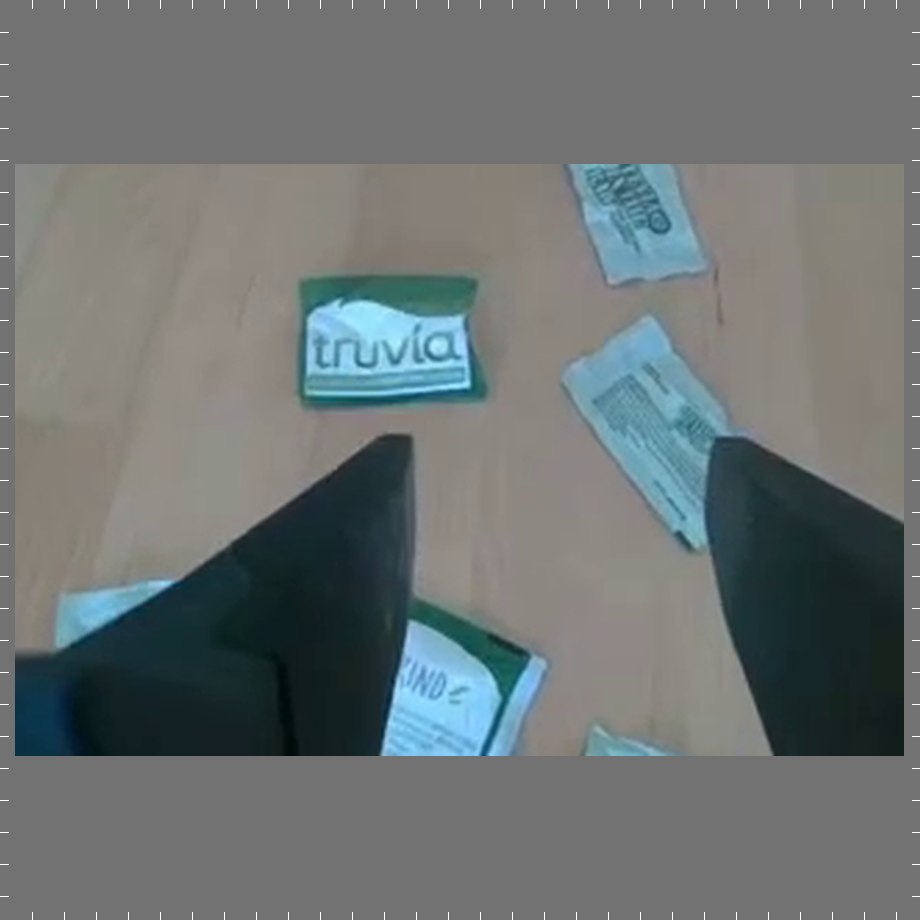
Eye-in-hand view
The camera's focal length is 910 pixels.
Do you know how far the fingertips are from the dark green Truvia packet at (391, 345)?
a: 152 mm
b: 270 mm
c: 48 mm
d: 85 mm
a

